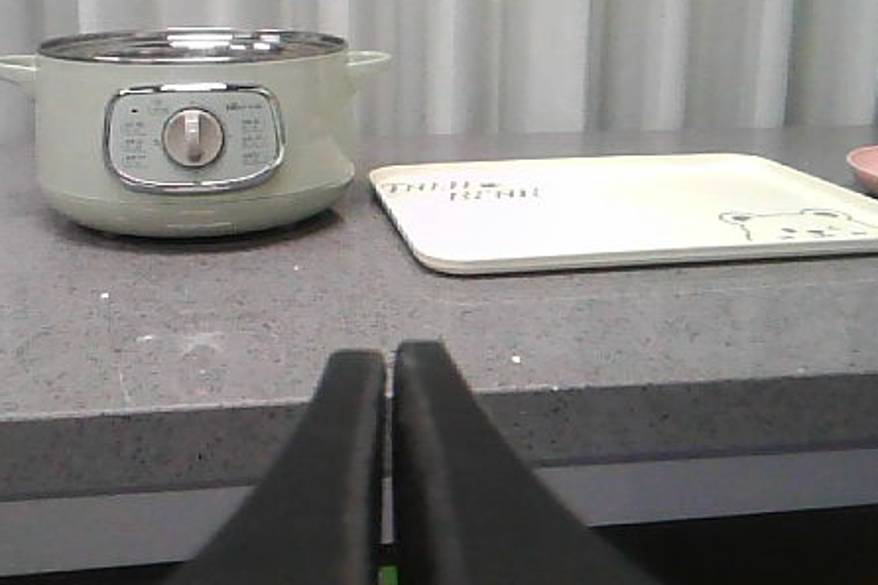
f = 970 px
- To get the round knob out of the picture by the shortest sideways route, do I slide it left or right?
- left
- Sorting the image centre and the round knob by x descending, which comes first, the object or the centre?
- the centre
